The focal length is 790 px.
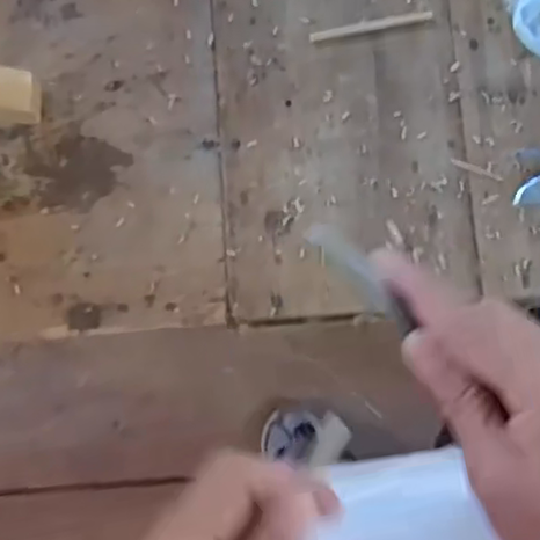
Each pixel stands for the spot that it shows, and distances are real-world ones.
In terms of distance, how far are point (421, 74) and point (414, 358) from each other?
1.213 ft

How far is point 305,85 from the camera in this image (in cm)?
64.0

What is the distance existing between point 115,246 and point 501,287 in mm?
307

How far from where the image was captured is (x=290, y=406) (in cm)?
132.4

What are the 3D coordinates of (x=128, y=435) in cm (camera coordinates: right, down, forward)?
(-22.8, 26.2, 138.2)

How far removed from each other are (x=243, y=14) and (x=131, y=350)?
32.32 inches

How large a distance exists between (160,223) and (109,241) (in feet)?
0.139

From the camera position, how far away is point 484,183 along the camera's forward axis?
2.041ft

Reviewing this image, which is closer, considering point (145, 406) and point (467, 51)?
point (467, 51)

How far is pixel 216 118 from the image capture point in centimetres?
64.3

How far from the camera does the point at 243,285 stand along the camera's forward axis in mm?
631

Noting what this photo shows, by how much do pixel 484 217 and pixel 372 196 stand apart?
0.300 ft

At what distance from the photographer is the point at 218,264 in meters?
0.635

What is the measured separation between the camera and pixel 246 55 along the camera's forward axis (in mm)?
647

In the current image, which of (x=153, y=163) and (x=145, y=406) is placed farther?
(x=145, y=406)

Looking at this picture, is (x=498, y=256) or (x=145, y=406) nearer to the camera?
(x=498, y=256)

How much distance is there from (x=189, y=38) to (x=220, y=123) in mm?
80

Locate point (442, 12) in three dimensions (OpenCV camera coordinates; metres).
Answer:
(0.145, -0.217, 0.633)

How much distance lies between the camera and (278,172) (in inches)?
24.92

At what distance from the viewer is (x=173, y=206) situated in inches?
25.26

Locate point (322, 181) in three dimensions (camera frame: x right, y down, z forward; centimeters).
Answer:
(4.3, -7.3, 63.2)
